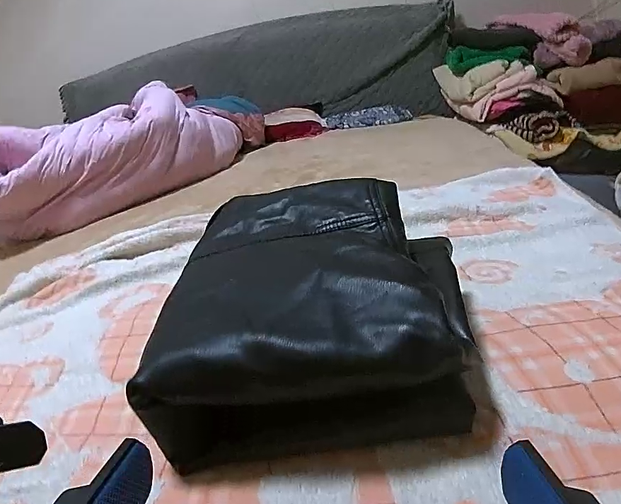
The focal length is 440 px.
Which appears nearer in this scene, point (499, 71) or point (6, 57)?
point (499, 71)

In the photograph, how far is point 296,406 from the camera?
9.78 inches

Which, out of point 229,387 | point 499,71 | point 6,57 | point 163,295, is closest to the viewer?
point 229,387

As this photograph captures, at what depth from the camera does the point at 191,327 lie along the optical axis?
10.30 inches

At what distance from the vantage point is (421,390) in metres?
0.238

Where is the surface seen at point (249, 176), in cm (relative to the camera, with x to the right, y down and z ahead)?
(-17.1, -21.6, 120.8)

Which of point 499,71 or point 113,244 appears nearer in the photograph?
point 113,244

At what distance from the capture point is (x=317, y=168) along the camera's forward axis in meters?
1.141

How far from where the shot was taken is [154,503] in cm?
22.8

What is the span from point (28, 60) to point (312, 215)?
2915 mm

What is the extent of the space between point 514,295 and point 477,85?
1.450 metres

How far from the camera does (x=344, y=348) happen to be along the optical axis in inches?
8.75

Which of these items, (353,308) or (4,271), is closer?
(353,308)

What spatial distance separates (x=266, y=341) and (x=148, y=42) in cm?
252.0

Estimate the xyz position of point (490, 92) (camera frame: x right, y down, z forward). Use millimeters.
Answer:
(688, -649, 1525)

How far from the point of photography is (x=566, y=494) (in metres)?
0.069

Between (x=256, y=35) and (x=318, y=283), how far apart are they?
2.153 m

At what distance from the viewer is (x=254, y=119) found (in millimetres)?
1671

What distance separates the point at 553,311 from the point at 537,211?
286 millimetres

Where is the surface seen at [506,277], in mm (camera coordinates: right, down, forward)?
(206, 22, 426)

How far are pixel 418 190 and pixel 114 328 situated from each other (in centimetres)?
57.7

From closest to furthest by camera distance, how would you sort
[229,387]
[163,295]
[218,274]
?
[229,387], [218,274], [163,295]

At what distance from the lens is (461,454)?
0.228 meters
